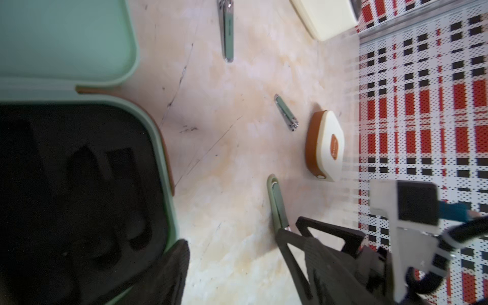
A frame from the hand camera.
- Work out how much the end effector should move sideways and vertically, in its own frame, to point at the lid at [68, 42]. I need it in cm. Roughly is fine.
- Go 9 centimetres to the left and 9 centimetres up.
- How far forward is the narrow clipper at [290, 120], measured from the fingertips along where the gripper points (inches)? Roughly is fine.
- 7 inches more.
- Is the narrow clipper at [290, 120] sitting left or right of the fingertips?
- Hmm, right.
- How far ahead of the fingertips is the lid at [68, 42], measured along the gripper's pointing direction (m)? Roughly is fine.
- Approx. 0.04 metres.
